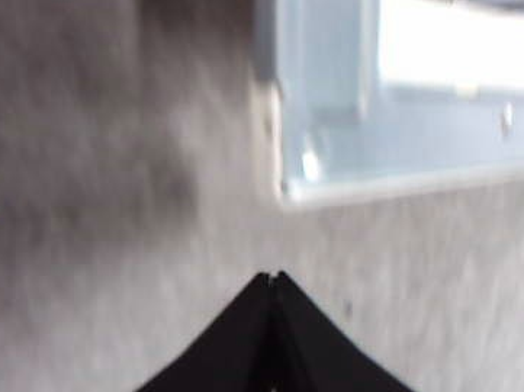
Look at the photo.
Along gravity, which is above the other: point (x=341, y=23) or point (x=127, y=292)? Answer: point (x=341, y=23)
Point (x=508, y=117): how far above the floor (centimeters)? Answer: 4.6 cm
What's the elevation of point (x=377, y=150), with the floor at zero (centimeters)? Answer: 4.6 cm
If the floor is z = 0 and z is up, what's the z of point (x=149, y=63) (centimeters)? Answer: 0.0 cm
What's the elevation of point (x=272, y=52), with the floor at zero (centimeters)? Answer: 4.3 cm
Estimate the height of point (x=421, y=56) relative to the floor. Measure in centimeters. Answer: 4.4 cm
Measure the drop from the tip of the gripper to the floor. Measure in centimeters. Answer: 3.9 cm
